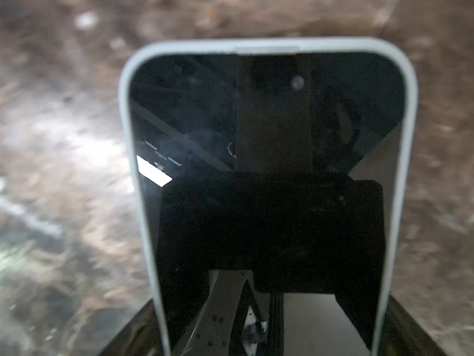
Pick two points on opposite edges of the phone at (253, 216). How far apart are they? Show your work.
Actual size ≈ 8.7 cm
Edge pixels: (140, 218), (400, 215)
Size in the image = √((400 − 140)² + (218 − 215)²) = 260 px
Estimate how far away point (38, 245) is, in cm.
8.8
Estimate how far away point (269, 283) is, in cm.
8.3
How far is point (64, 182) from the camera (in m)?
0.082
